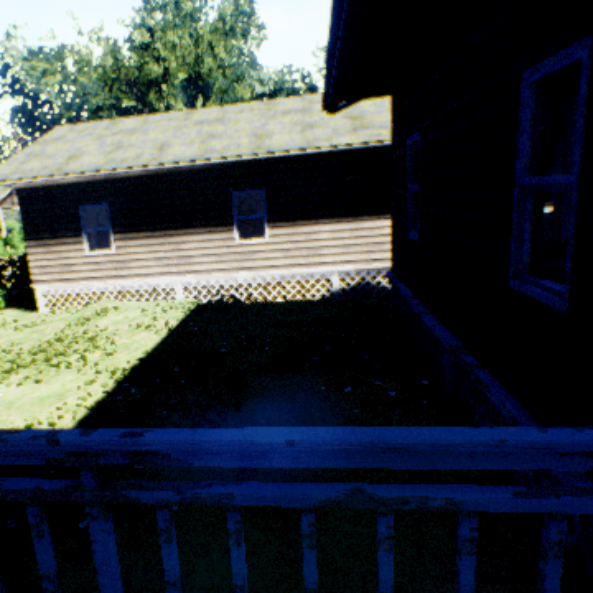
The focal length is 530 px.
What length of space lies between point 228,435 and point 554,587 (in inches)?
46.5

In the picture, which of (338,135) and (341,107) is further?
(338,135)

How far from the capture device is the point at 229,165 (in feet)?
53.2

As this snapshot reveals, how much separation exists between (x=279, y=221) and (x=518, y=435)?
1507cm

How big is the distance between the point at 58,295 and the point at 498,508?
17761mm

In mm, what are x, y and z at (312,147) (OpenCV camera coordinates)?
(335, -3952, 14796)

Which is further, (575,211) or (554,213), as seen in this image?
(554,213)

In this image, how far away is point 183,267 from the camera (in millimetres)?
16819

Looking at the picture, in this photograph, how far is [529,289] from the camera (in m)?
4.25

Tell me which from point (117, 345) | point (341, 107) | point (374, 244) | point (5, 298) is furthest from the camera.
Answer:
point (5, 298)

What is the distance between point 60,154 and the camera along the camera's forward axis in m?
17.1

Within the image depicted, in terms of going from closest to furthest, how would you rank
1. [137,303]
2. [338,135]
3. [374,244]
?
[137,303] → [338,135] → [374,244]

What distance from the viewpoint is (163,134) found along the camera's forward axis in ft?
58.9

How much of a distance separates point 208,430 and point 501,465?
941 mm

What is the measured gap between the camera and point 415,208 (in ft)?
31.1

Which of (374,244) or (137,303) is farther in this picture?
(374,244)

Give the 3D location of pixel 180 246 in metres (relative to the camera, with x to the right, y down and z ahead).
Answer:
(-3.73, -1.61, 16.68)

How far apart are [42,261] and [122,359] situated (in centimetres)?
1000

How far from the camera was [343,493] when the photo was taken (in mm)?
1763

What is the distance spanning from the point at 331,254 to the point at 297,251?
105cm

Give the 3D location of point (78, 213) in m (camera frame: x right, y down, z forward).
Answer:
(-7.08, -2.72, 16.56)

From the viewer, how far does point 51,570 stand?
189cm

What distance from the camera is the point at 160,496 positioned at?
178 centimetres
